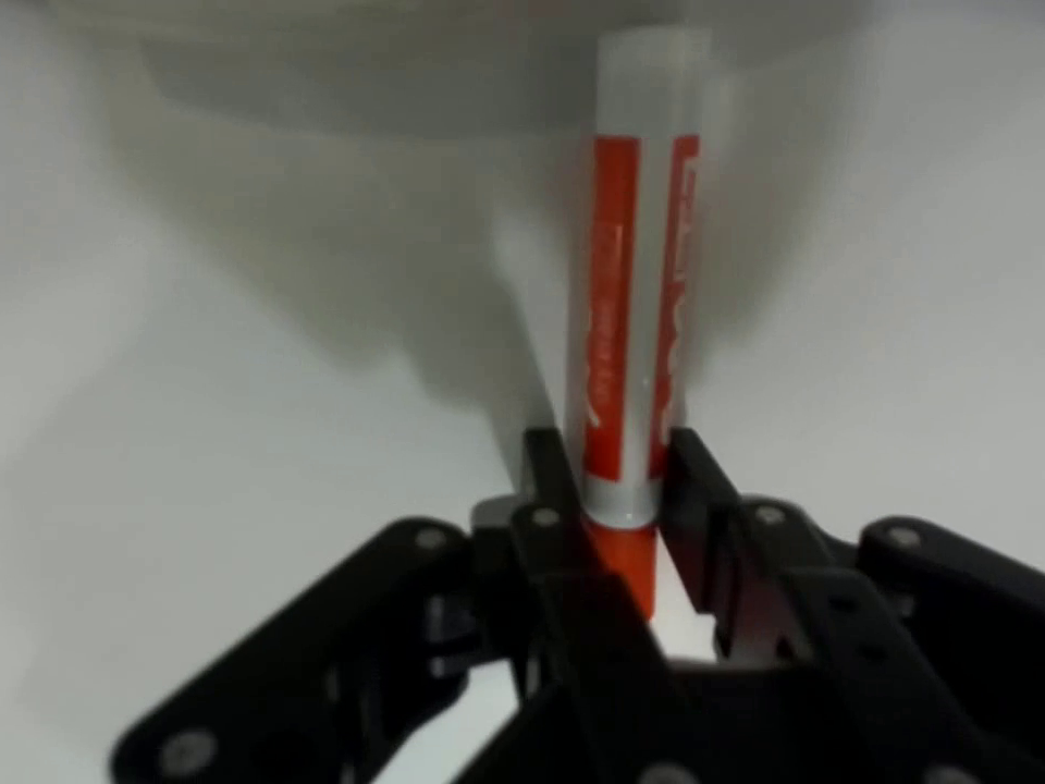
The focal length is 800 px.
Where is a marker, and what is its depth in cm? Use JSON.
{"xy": [654, 58], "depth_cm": 13.2}
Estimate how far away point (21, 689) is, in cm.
18.5
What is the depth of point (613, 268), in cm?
14.3
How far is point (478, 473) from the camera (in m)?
0.172
